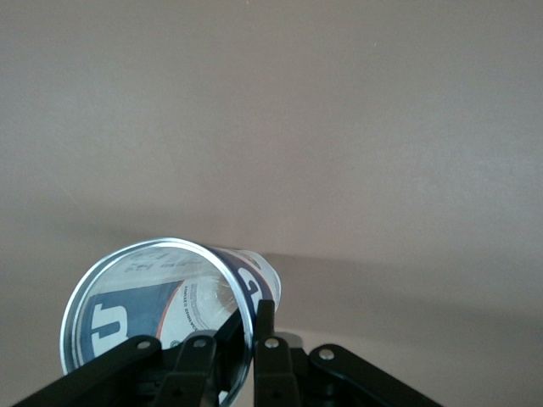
Looking at the tennis can at (160, 319) and point (342, 260), the camera sits closer to the tennis can at (160, 319).
Point (16, 297) sits 14 inches from the camera.
The camera depth at point (51, 225) is 14 inches.
Ranking point (164, 366) and point (125, 36) by depth, the farther comes out as point (125, 36).
From the tennis can at (160, 319) to point (132, 143) it is 8 inches.
The actual distance between point (125, 36) and point (342, 260) is close to 13 inches.
The range from the camera to point (366, 139) is 13 inches.
